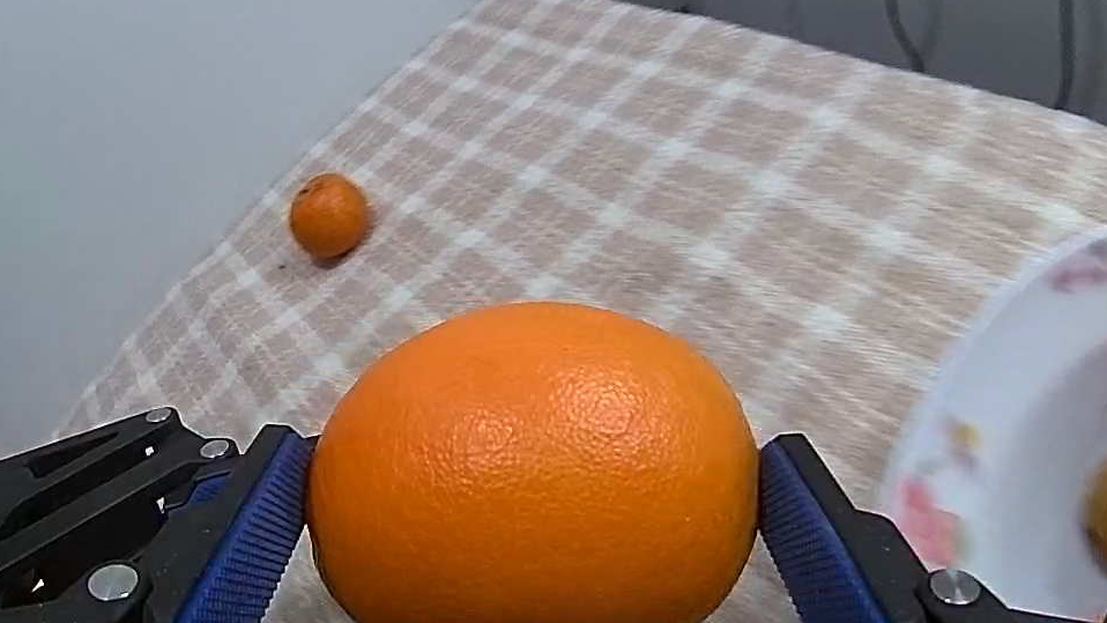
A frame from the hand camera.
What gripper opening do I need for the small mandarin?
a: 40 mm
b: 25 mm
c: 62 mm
a
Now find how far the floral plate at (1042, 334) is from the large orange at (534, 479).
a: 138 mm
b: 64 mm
a
